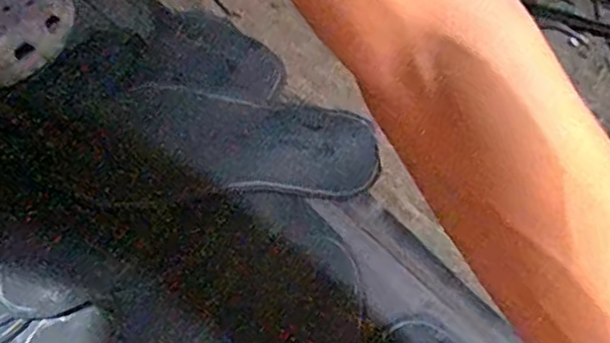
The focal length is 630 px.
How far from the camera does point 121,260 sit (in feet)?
1.55

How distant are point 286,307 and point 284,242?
0.05 meters

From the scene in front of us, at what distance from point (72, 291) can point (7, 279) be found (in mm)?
48

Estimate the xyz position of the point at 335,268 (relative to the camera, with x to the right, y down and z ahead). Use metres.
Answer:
(0.022, 0.069, 0.449)

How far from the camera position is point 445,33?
0.22m

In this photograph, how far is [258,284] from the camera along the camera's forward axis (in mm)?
458

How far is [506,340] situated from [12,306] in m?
0.35

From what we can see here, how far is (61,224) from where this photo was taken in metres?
0.48

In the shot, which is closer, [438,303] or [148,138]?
[438,303]

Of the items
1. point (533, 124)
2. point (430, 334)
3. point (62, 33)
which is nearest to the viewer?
point (533, 124)

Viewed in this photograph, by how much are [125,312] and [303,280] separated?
0.432 feet

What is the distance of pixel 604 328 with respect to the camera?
0.820ft

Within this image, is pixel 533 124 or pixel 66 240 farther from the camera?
pixel 66 240

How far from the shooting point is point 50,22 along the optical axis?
532 mm

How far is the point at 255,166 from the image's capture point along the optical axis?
0.48m

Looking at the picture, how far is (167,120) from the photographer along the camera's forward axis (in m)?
0.50

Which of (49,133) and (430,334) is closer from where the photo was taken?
(430,334)

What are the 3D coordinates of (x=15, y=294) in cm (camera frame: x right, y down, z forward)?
(-21.1, 9.0, 45.7)

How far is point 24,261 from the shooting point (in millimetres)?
469

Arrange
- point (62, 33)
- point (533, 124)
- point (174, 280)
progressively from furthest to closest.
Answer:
point (62, 33)
point (174, 280)
point (533, 124)

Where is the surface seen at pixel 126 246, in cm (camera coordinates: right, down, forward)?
(-13.6, 5.7, 47.9)

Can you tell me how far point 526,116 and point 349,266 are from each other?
24.5 centimetres

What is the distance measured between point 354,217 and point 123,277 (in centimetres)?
17.8
